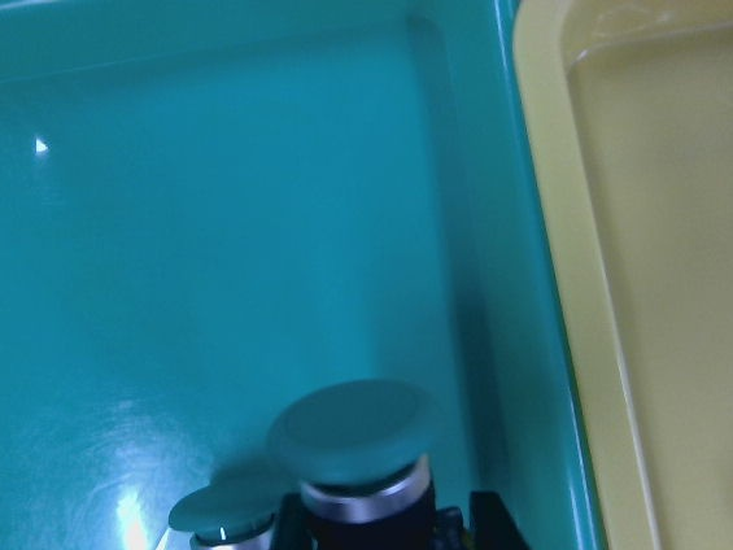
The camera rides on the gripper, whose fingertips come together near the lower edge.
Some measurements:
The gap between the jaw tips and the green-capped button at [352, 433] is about 3.7 centimetres.
